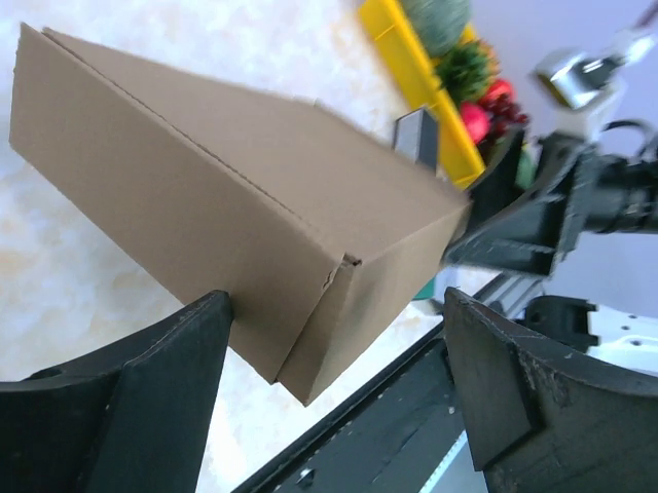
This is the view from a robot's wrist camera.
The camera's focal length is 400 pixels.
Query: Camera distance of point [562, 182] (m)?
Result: 0.277 meters or so.
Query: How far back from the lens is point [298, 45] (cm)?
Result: I'd say 47.6 centimeters.
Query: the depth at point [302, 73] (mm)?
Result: 469 millimeters, roughly.
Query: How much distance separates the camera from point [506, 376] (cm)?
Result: The camera is 9.1 centimeters from point [506, 376].
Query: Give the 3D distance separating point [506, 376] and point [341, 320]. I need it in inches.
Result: It's about 2.3 inches.
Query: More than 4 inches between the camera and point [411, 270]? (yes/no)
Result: yes
